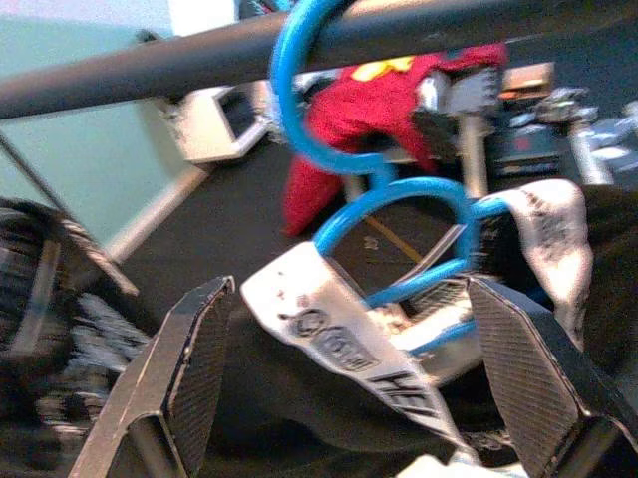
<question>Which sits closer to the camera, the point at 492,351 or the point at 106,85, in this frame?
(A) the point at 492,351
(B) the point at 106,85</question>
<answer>A</answer>
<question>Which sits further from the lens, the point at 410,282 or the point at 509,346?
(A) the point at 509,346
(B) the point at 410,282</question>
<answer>B</answer>
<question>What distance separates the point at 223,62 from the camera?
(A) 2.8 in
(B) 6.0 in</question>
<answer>B</answer>
